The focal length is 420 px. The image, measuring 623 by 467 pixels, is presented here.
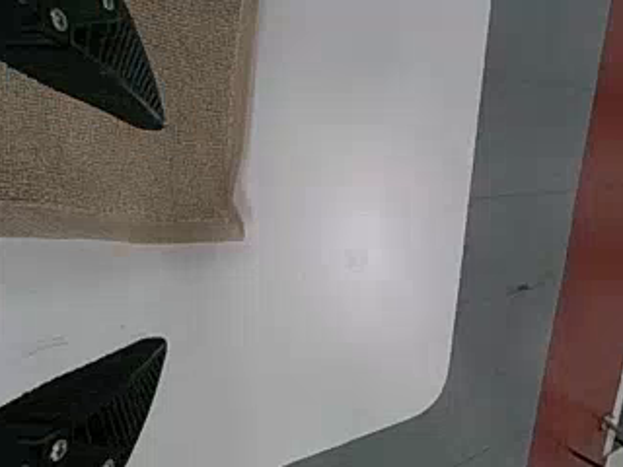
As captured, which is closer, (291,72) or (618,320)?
(291,72)

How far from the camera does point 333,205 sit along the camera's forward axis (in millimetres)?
306

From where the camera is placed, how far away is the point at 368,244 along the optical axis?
0.328 m

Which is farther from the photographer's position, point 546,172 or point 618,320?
point 618,320

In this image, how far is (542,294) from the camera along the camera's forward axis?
6.152 ft

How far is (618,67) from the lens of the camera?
68.95 inches

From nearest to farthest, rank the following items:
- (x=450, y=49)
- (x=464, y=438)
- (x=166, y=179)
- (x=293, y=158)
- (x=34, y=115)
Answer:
(x=34, y=115), (x=166, y=179), (x=293, y=158), (x=450, y=49), (x=464, y=438)

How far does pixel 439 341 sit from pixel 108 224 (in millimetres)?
297

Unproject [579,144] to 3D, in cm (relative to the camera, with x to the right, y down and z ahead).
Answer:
(114.8, -38.0, 174.5)

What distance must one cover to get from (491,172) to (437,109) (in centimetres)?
132.9

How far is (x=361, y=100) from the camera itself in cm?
29.6

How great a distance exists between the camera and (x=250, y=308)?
11.54 inches

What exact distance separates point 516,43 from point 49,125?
160.9 centimetres

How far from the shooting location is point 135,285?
25.5 cm

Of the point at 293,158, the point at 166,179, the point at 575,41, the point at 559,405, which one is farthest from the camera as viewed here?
the point at 559,405

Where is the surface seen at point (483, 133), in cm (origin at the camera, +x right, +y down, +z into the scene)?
(60.9, -35.4, 146.0)

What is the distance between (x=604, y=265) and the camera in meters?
2.095

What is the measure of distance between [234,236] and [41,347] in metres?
0.122

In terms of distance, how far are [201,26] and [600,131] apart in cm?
208.8

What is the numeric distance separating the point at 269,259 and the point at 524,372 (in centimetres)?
208.1

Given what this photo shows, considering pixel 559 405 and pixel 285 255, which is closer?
pixel 285 255

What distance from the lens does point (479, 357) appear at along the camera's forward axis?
1.765 metres

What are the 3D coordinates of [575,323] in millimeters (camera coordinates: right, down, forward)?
(1351, 464, 2089)
